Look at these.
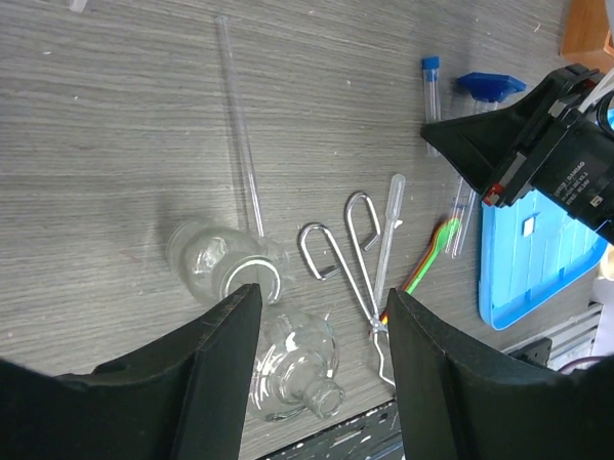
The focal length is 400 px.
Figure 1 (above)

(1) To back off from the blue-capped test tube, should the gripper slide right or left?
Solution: Left.
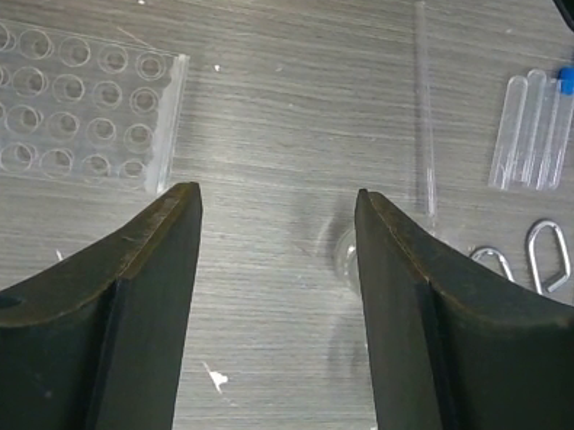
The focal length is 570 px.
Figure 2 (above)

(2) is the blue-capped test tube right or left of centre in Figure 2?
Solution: Right.
